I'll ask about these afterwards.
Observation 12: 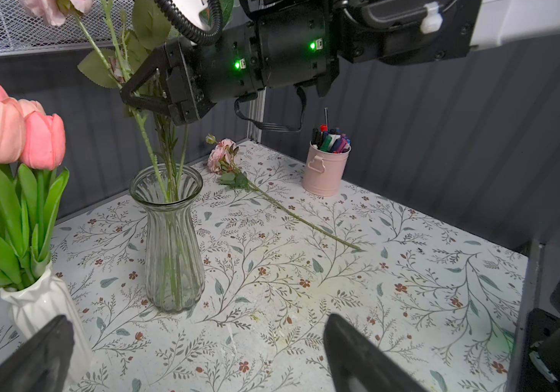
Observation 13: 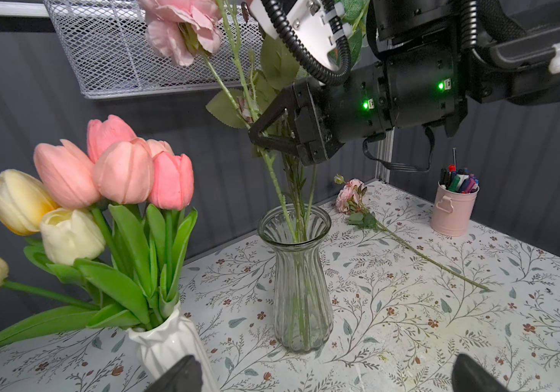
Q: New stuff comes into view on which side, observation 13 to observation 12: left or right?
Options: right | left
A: right
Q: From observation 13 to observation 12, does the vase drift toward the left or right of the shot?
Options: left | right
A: left
